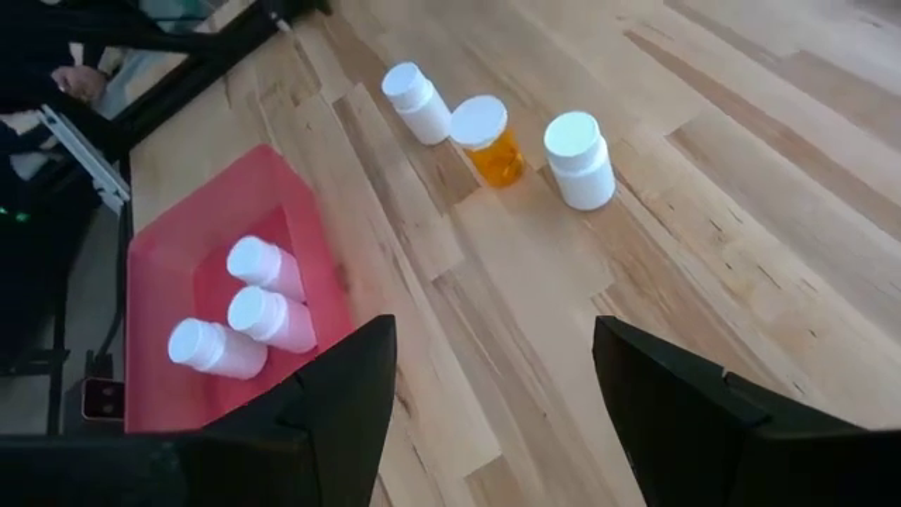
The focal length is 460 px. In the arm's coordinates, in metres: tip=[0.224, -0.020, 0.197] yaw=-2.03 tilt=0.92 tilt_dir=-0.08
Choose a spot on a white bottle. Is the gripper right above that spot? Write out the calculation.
White bottle: at (411, 92)
Where the gripper would land: (626, 424)
Offset right in the image ≈ -0.121 m
Offset up in the image ≈ 0.260 m
Image right, in the arm's axes = (cos(yaw), sin(yaw)) = (cos(-2.03), sin(-2.03)) = (-0.443, -0.896)
Image up, in the arm's axes = (-sin(yaw), cos(yaw)) = (0.896, -0.443)
Move = offset right * image right + offset up * image up = -0.121 * (-0.443, -0.896) + 0.260 * (0.896, -0.443) = (0.287, -0.007) m
Goal = tip + move = (0.224, -0.020) + (0.287, -0.007) = (0.511, -0.027) m
Distance to move = sqrt(0.287^2 + (-0.007)^2) = 0.287 m
Lined up (within 0.02 m)? 0.287 >= 0.02, so no
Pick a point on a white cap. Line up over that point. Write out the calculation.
White cap: at (480, 114)
Where the gripper would land: (626, 424)
Offset right in the image ≈ -0.061 m
Offset up in the image ≈ 0.213 m
Image right, in the arm's axes = (cos(yaw), sin(yaw)) = (cos(-2.03), sin(-2.03)) = (-0.443, -0.896)
Image up, in the arm's axes = (-sin(yaw), cos(yaw)) = (0.896, -0.443)
Move = offset right * image right + offset up * image up = -0.061 * (-0.443, -0.896) + 0.213 * (0.896, -0.443) = (0.218, -0.040) m
Goal = tip + move = (0.224, -0.020) + (0.218, -0.040) = (0.442, -0.060) m
Distance to move = sqrt(0.218^2 + (-0.040)^2) = 0.222 m
Lined up before the move (within 0.02 m)? 0.222 >= 0.02, so no
